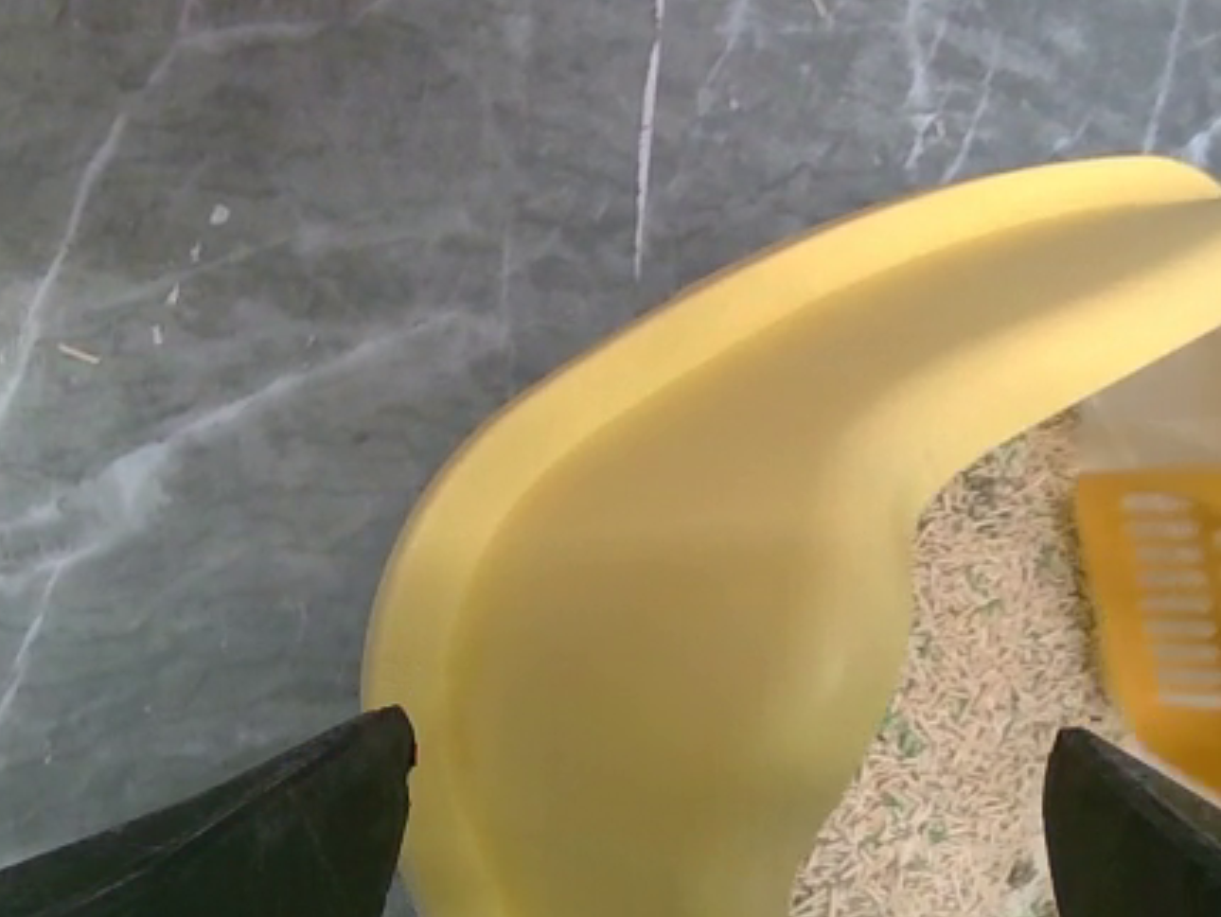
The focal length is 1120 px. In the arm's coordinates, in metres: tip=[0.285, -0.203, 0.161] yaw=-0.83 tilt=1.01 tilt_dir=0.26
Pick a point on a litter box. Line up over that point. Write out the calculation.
Litter box: pixel (643, 631)
Spot straight below the gripper: (724, 743)
Error right in the image ~ -0.002 m
Error up in the image ~ 0.014 m
Image right, in the arm's axes = (cos(yaw), sin(yaw)) = (cos(-0.83), sin(-0.83)) = (0.675, -0.738)
Image up, in the arm's axes = (-sin(yaw), cos(yaw)) = (0.738, 0.675)
Move = error right * image right + error up * image up = -0.002 * (0.675, -0.738) + 0.014 * (0.738, 0.675) = (0.009, 0.011) m
New position = tip + move = (0.285, -0.203) + (0.009, 0.011) = (0.294, -0.192) m
Length of the move = sqrt(0.009**2 + 0.011**2) = 0.014 m
Lined up before the move (within 0.02 m)? 0.014 < 0.02, so yes
